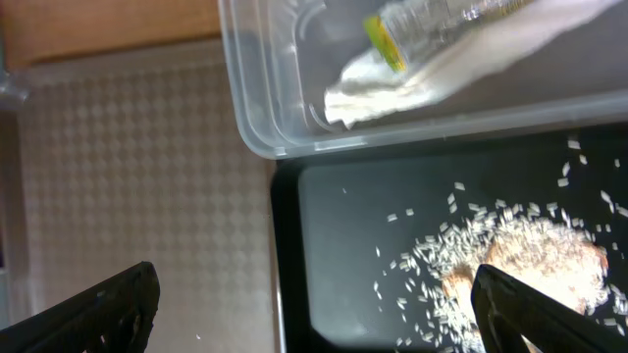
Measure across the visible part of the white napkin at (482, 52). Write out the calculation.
Real span ≈ 17.9 cm
Opposite edges: (324, 98), (587, 22)
Apparent span = √((587 - 324)² + (98 - 22)²) = 274 px
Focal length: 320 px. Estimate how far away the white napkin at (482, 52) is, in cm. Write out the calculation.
Distance = focal length × real span / apparent span = 320 × 17.9 / 274 = 20.9 cm
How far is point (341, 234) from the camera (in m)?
0.260
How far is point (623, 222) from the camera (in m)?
0.214
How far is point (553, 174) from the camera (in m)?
0.222
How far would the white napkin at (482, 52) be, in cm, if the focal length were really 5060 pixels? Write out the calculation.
Distance = focal length × real span / apparent span = 5060 × 17.9 / 274 = 330.6 cm
